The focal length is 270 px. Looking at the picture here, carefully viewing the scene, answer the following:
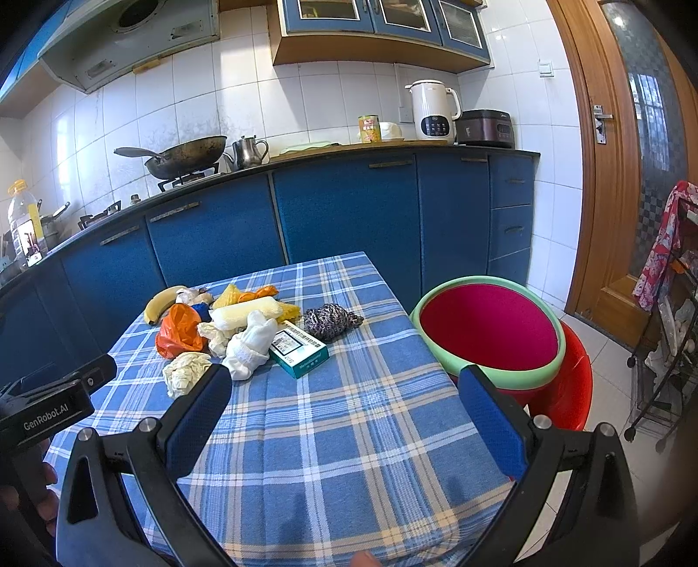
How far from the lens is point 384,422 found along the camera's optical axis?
21.4 centimetres

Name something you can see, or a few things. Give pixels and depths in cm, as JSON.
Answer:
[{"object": "teal box", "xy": [299, 351], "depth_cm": 29.3}]

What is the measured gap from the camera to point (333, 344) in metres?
0.326

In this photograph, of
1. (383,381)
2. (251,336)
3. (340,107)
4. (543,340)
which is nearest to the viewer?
(383,381)

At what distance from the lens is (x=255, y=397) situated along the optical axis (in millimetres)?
256

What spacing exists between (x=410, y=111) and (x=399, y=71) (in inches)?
9.97

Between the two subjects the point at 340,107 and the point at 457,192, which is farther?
the point at 340,107

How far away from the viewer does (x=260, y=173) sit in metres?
0.651

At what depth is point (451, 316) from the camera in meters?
0.463

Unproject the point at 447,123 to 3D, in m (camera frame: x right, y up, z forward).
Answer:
(0.404, 0.667, 0.877)

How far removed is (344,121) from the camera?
1122mm

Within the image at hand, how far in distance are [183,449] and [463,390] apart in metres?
0.110

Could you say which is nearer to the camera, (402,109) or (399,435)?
(399,435)

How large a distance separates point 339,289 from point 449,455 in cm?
33.0

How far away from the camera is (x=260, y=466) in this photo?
18.2cm

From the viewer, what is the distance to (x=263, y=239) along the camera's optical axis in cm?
72.5

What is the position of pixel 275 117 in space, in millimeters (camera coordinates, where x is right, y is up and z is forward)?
(-326, 783, 1008)

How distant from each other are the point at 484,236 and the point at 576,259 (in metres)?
0.533
